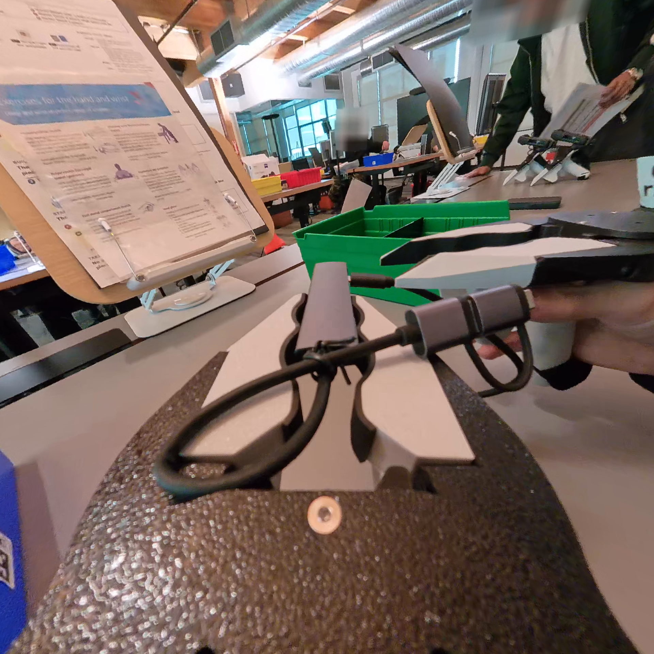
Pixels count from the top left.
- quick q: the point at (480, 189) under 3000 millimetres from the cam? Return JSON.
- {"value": true}
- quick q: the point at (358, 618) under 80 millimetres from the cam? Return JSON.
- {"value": true}
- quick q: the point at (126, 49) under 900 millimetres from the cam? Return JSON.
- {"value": true}
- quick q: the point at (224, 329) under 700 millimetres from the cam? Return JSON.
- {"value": true}
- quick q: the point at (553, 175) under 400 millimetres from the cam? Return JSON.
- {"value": false}
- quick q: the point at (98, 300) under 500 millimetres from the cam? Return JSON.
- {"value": true}
